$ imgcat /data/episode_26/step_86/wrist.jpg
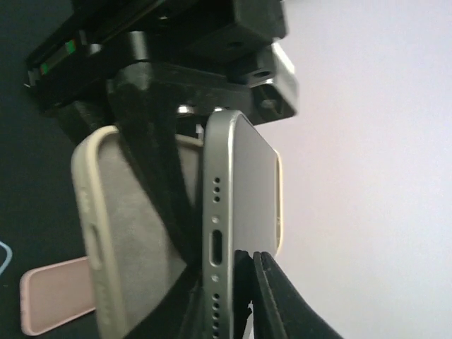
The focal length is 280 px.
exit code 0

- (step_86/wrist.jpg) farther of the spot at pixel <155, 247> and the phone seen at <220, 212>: the spot at pixel <155, 247>
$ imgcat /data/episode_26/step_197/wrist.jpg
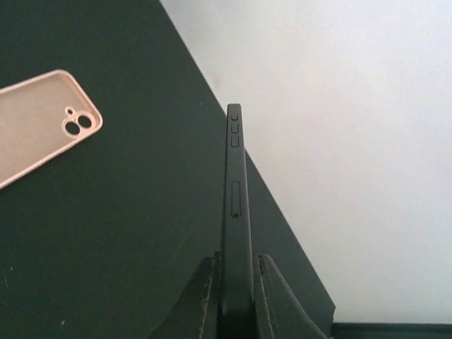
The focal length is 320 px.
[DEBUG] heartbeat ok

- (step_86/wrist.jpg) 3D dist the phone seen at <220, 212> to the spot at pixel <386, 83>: 0.587 m
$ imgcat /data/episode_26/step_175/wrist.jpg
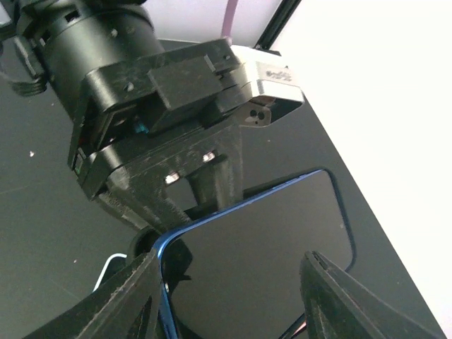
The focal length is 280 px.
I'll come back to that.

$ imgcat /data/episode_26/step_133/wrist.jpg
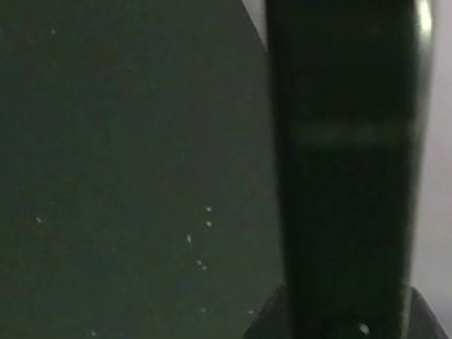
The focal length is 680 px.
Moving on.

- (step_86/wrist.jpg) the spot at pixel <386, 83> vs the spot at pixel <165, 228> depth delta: 0.427 m
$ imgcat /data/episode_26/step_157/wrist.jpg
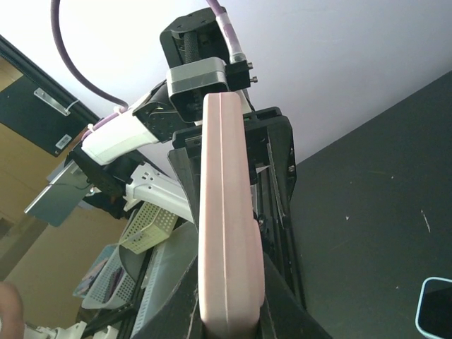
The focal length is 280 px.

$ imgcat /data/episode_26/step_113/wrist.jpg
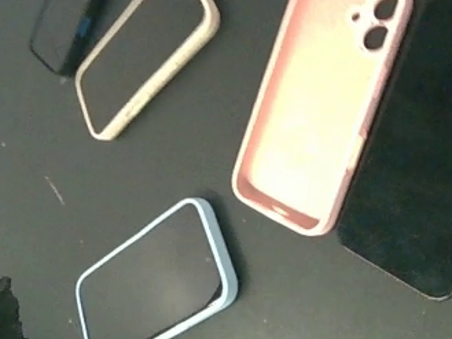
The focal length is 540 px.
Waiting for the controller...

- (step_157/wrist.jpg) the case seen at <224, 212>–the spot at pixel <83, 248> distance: 3.443 m
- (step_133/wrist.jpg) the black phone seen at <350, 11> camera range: 0.040 m
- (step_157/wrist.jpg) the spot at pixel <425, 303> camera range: 0.348 m
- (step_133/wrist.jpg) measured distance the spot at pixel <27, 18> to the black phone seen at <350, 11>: 0.534 m
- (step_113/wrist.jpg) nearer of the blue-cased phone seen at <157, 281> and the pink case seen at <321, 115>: the pink case
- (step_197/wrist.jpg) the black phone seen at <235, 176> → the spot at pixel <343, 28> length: 0.389 m
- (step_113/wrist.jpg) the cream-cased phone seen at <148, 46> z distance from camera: 0.413 m
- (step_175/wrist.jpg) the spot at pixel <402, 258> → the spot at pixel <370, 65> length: 0.395 m
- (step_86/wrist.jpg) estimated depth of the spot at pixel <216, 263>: 0.078 m
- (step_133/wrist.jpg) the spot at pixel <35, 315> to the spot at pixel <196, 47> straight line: 0.321 m
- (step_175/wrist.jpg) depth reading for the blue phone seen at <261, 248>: 0.134 m
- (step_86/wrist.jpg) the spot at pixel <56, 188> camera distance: 0.385 m
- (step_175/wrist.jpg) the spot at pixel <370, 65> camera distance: 0.555 m
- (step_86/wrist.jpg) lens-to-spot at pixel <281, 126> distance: 0.614 m
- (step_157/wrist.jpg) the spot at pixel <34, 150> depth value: 3.390 m
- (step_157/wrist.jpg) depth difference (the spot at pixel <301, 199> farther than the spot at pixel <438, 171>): 0.198 m
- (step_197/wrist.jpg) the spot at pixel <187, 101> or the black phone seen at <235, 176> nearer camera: the black phone seen at <235, 176>
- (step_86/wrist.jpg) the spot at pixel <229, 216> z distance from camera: 0.079 m
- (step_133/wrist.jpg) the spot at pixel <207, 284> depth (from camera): 0.580 m
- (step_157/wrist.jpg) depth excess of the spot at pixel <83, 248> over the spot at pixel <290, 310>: 2.979 m
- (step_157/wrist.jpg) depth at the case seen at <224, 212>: 0.080 m
